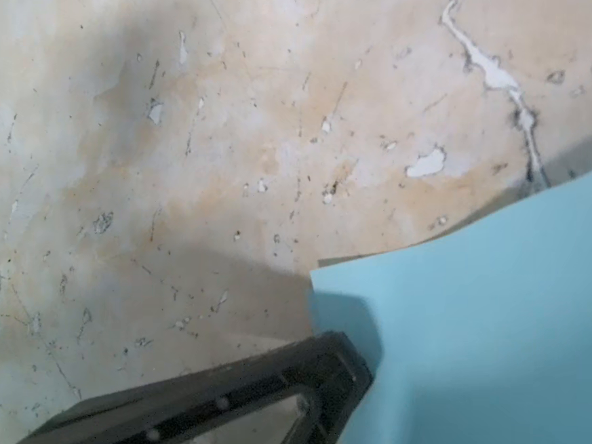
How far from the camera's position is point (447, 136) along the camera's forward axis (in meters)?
0.109

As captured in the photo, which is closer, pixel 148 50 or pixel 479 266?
pixel 479 266

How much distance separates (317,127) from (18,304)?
8.20 inches

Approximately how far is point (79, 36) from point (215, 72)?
91 mm

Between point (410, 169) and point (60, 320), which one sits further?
point (60, 320)

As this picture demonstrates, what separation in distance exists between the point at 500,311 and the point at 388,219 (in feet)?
0.118

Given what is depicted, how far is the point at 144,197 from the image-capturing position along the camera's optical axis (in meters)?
0.187

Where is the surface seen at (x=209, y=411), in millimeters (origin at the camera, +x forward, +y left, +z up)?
(100, 18, -39)

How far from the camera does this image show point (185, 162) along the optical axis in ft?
0.562

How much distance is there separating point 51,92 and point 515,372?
0.228 metres

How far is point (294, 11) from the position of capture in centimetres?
13.9

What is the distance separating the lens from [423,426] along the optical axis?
4.26 inches

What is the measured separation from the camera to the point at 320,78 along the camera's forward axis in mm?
133

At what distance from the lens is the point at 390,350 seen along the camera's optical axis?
11.5 cm

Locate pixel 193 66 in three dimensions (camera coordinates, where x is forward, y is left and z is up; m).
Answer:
(0.168, 0.034, 0.050)

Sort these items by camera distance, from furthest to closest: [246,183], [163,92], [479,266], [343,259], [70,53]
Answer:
[70,53] > [163,92] > [246,183] > [343,259] > [479,266]

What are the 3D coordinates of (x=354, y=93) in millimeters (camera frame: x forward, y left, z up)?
(125, -17, 32)

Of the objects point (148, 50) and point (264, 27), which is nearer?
point (264, 27)

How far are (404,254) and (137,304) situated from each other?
0.400 feet

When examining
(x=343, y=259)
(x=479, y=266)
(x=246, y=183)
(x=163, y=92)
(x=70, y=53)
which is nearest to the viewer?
(x=479, y=266)

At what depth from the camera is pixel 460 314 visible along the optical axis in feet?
0.338

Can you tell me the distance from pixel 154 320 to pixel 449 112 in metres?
0.134

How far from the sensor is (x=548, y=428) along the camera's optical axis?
8.9 cm
